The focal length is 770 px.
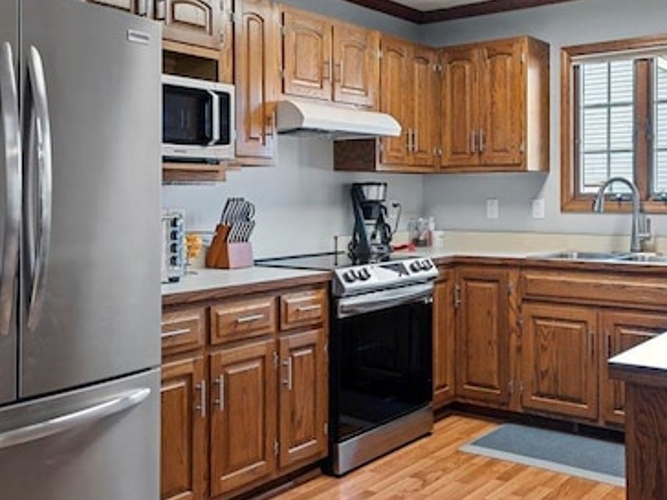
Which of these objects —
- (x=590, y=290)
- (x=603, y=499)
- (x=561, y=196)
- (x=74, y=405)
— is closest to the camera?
(x=74, y=405)

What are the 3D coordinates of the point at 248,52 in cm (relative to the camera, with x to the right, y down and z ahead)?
(-36, -85, 328)

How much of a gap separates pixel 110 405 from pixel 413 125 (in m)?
2.57

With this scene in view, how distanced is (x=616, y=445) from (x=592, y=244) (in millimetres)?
1120

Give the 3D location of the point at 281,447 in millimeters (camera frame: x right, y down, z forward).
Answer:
(-201, 779, 3130)

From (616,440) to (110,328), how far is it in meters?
2.54

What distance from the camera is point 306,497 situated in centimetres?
315

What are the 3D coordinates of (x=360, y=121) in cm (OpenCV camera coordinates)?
(13, -62, 371)

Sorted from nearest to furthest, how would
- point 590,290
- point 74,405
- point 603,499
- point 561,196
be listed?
point 74,405 → point 603,499 → point 590,290 → point 561,196

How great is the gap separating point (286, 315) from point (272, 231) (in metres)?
0.85

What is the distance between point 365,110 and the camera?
393 cm

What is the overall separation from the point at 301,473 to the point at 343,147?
1765 mm

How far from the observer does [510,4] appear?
438cm

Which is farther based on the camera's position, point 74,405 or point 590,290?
point 590,290

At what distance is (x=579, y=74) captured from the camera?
428 cm

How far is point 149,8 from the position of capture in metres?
2.86

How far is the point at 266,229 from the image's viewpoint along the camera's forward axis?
152 inches

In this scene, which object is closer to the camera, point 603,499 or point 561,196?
point 603,499

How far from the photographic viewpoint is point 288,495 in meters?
3.17

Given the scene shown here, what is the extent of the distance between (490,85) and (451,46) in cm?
37

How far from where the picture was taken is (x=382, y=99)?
404 cm

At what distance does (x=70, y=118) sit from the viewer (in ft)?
6.95

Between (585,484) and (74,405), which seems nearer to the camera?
(74,405)
